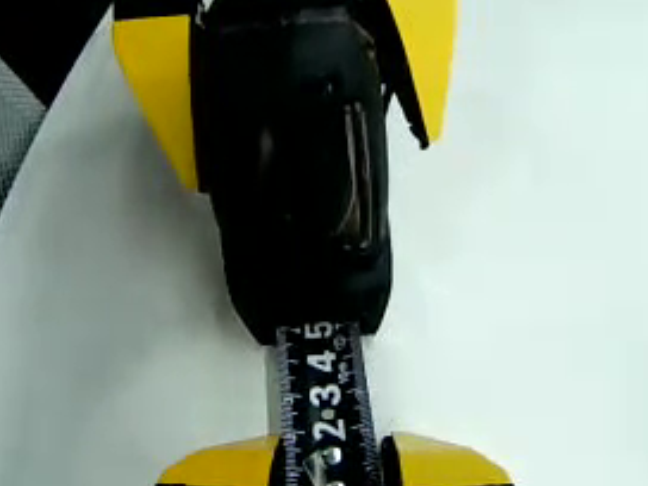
camera range to the spot at [344, 110]: 10 cm
estimated depth of the case at [294, 177]: 11 cm
the spot at [370, 360] or the spot at [382, 184] farther away: the spot at [370, 360]
measured distance the spot at [344, 110] to the case at [294, 177]: 2 cm
